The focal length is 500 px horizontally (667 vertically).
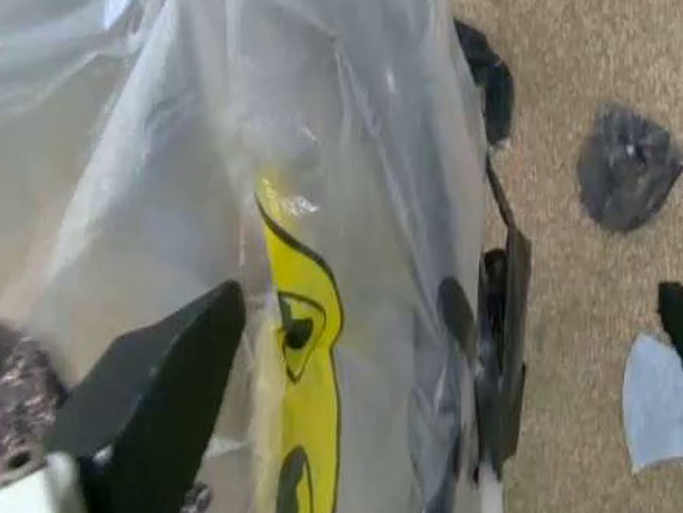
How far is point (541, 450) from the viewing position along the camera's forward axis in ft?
0.974

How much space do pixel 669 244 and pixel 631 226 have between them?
0.024 metres

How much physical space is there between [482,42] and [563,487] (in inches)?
9.17

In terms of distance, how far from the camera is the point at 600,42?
319 mm

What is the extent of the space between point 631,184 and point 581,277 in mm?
54

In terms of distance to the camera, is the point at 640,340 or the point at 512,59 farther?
the point at 512,59

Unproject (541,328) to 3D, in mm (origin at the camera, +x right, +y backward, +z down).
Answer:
(130, -308, 35)

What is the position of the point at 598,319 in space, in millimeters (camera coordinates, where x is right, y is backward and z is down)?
(161, -295, 29)

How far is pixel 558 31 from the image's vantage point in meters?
0.332

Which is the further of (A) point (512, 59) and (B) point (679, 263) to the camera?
(A) point (512, 59)

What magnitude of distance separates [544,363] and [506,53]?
0.539ft

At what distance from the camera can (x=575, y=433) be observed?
29.0cm

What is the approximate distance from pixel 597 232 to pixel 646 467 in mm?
111

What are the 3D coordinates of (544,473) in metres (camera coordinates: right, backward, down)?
(0.127, -0.294, 0.101)

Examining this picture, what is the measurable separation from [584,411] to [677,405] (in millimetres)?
52

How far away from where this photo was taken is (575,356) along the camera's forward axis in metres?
0.297

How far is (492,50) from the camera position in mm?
349

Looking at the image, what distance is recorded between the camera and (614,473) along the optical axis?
0.277 m

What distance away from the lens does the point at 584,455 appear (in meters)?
0.286

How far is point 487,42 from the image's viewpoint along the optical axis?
13.84 inches
